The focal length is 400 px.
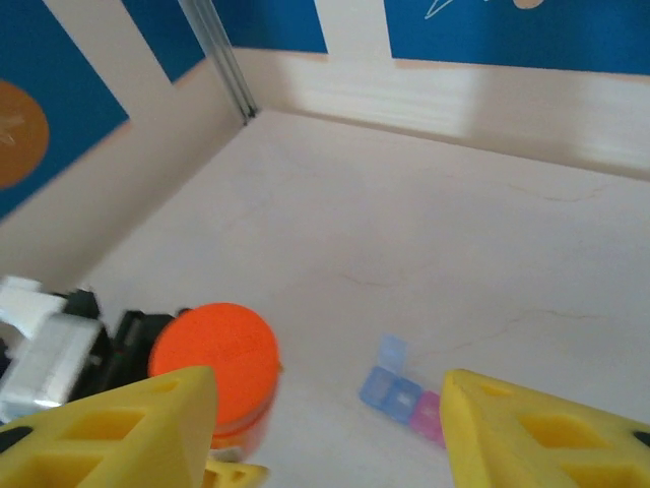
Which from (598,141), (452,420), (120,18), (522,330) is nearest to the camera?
(452,420)

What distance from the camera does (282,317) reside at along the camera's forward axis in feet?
1.707

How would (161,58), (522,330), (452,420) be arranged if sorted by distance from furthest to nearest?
(161,58), (522,330), (452,420)

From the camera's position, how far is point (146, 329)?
238 millimetres

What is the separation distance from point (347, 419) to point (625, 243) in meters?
0.374

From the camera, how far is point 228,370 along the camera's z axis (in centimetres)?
15.8

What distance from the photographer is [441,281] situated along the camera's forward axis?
1.611 feet

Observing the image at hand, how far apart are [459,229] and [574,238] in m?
0.133

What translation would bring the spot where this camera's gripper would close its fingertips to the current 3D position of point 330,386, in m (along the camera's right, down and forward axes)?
(0.007, 0.126, 0.352)

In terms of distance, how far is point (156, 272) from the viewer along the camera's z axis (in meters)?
0.639

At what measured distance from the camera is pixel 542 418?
0.231 feet

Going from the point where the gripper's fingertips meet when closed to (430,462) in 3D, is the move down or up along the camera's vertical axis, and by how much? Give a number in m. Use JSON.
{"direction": "down", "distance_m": 0.172}

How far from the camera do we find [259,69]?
81.3 centimetres

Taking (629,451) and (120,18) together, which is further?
(120,18)

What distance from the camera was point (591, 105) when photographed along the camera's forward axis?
1.611 feet

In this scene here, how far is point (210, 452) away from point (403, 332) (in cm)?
31.3

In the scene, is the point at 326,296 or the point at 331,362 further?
the point at 326,296

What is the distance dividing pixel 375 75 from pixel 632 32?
339 millimetres

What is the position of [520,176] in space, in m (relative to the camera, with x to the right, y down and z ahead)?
(0.278, -0.095, 0.559)

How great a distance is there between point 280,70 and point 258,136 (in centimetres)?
13.4

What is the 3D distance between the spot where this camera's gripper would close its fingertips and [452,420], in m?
0.028

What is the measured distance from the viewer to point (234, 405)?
153mm

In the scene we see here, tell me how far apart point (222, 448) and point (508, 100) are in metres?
0.560

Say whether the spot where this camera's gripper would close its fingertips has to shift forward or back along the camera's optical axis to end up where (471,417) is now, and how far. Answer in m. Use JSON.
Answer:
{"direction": "back", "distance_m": 0.018}

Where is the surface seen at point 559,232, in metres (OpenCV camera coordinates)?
(0.291, -0.014, 0.488)

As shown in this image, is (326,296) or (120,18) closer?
(326,296)

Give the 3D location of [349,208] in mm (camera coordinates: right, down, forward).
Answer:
(41, -53, 611)
